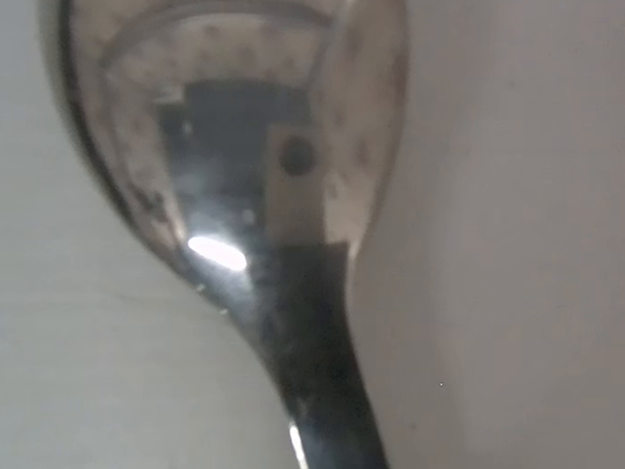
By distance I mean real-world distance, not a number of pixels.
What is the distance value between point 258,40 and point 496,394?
0.052m

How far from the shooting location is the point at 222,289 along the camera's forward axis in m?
0.071

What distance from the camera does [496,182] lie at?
0.080 metres

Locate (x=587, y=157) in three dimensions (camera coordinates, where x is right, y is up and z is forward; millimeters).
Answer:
(37, 9, 79)

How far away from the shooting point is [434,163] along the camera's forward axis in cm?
8.1

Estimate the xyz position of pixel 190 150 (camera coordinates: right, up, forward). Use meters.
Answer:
(-0.012, 0.008, 0.069)

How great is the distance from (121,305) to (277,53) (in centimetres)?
3.8

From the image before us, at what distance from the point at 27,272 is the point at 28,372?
0.041 feet

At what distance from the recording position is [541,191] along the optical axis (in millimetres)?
80

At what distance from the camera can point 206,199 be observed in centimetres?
7.0

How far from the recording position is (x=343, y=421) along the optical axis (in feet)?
0.236

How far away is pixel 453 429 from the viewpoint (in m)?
0.084

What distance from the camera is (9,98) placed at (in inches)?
3.35

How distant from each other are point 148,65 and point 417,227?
0.118ft

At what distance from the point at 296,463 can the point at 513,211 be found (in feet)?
0.148

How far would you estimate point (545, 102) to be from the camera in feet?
0.260

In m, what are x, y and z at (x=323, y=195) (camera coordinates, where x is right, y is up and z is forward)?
(0.002, 0.004, 0.071)
